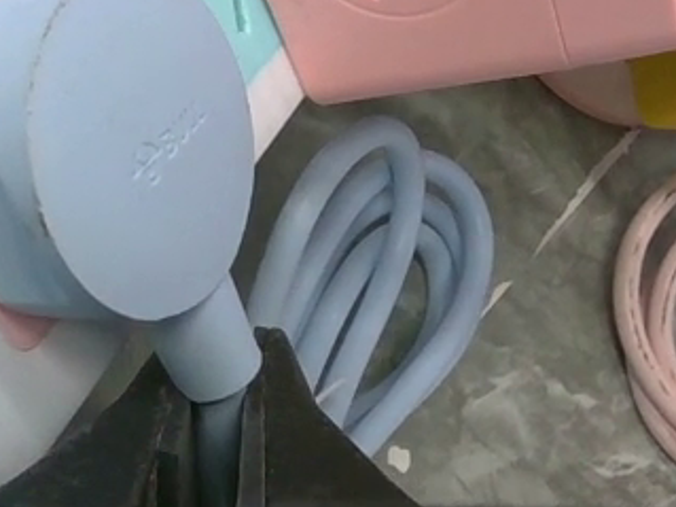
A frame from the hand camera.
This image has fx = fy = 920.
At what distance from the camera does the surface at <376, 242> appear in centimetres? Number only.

21.2

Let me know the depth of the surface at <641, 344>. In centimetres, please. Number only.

27.3

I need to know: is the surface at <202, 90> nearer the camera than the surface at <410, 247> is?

yes

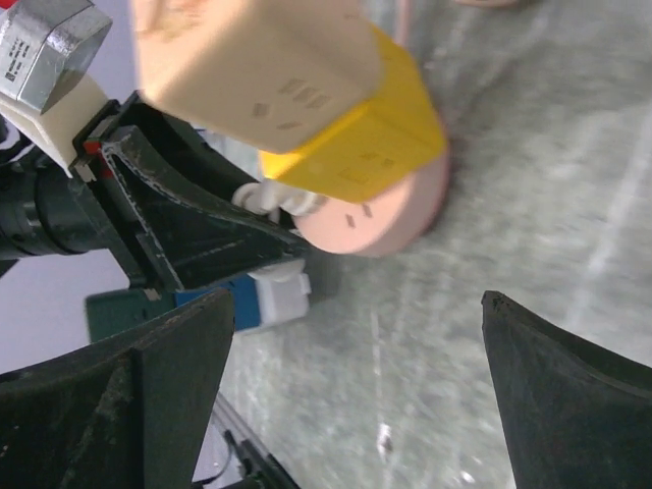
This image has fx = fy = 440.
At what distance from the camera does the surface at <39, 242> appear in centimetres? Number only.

26.1

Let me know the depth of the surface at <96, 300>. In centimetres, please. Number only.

31.5

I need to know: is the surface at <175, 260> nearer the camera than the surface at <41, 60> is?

no

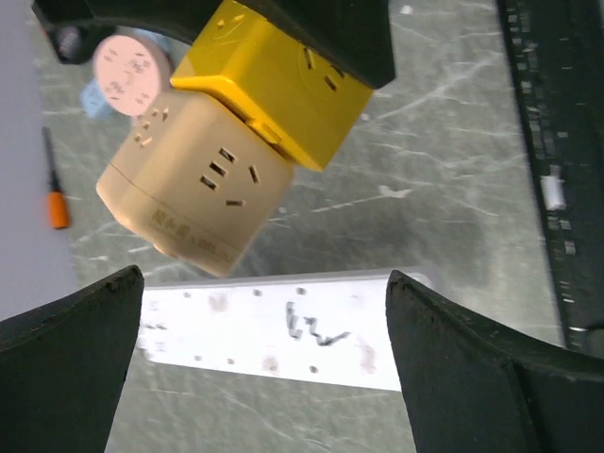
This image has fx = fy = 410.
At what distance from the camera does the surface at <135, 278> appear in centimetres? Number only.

13.6

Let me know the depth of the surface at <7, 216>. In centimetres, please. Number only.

62.4

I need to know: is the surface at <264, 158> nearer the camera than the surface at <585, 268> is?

yes

